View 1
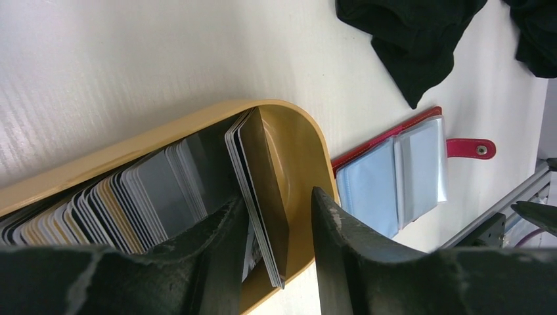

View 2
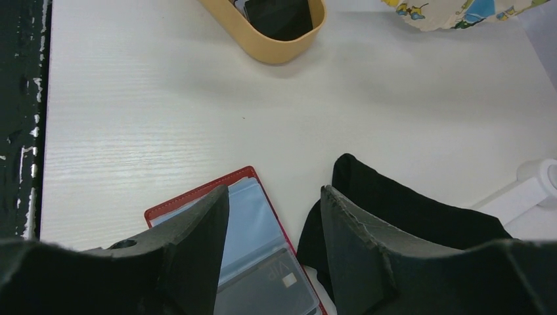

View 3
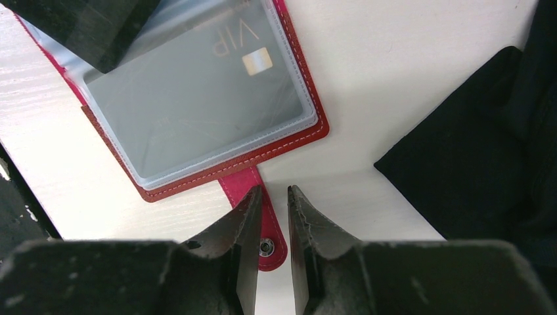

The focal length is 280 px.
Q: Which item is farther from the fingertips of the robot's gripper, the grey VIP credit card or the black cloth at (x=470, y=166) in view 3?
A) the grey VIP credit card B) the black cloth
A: B
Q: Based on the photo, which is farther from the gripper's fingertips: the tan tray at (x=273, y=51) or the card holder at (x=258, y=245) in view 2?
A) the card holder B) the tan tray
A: B
